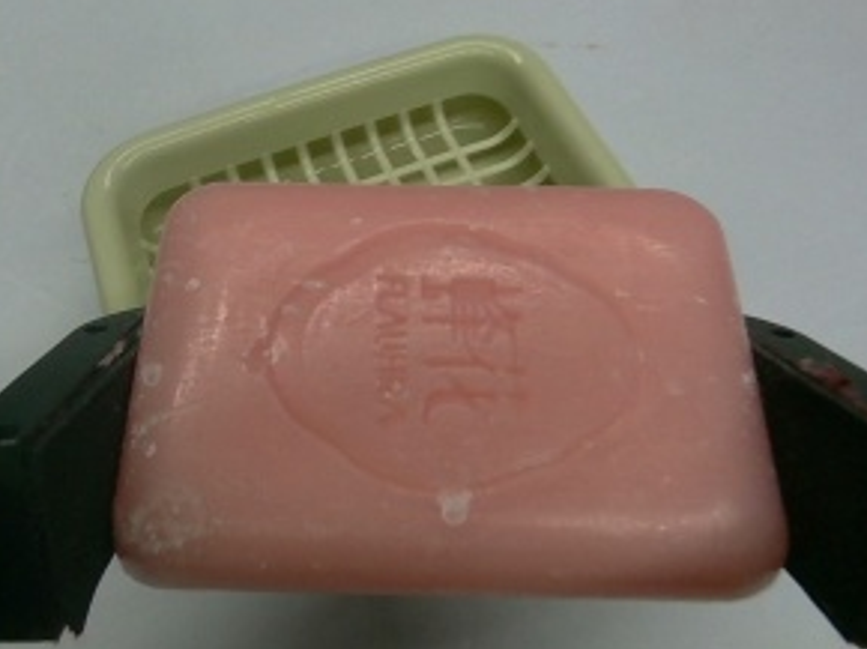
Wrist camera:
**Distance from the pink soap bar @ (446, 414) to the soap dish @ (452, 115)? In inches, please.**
5.1

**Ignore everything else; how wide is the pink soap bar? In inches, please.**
1.8

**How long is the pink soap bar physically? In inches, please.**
2.7

